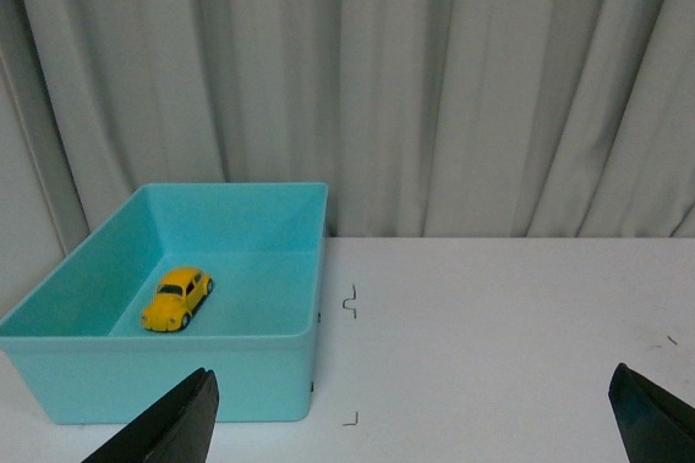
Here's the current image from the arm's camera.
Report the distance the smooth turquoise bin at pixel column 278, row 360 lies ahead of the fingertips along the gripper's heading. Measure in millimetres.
201 mm
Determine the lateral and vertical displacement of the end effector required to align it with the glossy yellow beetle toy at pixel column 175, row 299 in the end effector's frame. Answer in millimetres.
Left: 198 mm, then down: 206 mm
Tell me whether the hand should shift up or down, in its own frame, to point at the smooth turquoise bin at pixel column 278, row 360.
Down
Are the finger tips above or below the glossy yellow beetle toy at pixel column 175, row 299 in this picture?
Below
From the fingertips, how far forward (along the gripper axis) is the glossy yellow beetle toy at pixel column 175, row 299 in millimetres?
339 mm
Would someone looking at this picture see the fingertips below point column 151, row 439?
No
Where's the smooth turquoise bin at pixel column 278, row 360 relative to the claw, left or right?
Left
